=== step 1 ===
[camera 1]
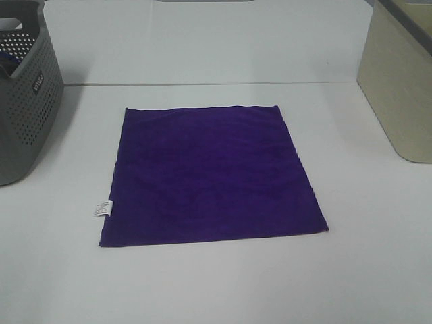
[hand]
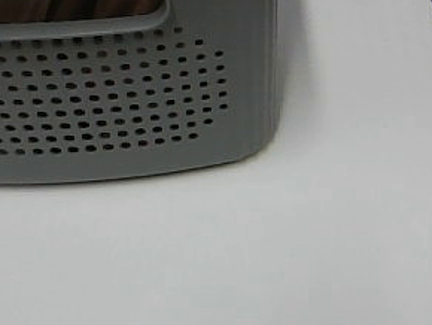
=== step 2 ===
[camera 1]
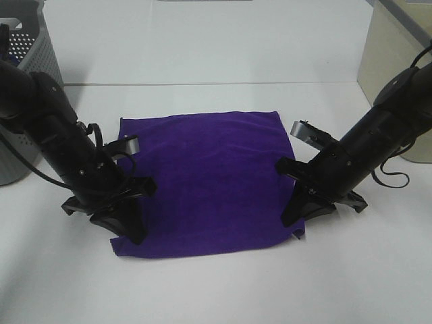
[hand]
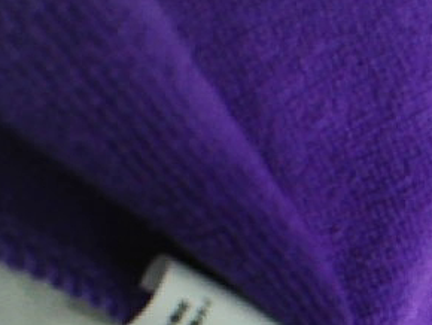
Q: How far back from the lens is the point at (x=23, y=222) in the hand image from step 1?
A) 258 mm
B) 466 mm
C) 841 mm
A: B
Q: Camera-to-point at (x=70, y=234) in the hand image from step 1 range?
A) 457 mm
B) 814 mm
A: A
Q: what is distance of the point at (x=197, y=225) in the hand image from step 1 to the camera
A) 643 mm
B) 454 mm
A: B
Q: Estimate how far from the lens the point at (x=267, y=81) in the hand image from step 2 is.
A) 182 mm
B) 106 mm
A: B
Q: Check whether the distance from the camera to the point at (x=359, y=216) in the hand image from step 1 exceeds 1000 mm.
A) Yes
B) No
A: B
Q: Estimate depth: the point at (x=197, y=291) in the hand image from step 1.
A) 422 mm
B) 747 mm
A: A
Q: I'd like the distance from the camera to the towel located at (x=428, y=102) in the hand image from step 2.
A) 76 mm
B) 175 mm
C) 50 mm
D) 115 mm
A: D
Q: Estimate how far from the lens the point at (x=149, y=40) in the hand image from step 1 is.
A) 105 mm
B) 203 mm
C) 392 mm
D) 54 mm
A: C
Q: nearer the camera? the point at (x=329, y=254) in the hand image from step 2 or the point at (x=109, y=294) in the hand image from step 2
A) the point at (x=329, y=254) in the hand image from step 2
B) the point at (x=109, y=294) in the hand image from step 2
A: B
